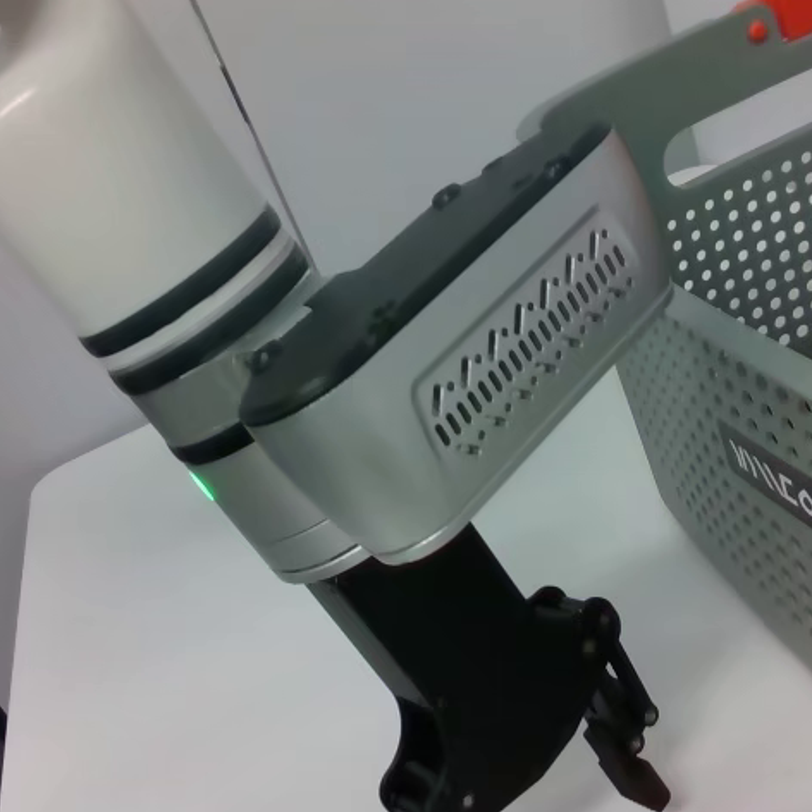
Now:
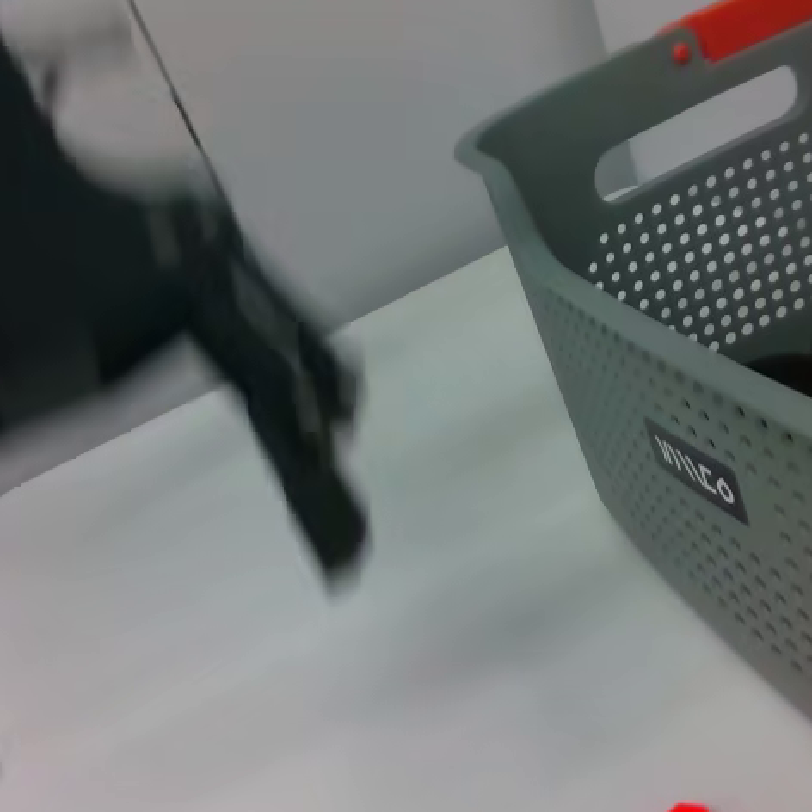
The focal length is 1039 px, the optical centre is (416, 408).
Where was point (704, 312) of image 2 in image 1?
[775, 303]
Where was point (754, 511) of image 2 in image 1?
out of view
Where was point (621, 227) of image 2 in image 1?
[690, 214]
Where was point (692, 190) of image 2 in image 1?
[766, 175]
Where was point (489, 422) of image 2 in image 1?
hidden
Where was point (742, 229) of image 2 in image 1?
out of view
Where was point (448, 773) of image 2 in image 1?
hidden
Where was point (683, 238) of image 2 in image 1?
[756, 225]
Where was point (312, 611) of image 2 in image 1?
hidden
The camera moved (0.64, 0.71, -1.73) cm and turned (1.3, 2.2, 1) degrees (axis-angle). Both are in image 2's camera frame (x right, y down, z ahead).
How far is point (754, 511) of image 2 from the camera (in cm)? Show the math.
Same point in image 1: out of view, so can't triangulate
Depth ≈ 31.9 cm
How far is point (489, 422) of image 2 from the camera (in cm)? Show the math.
Same point in image 1: hidden, so can't triangulate
Depth ≈ 62.3 cm
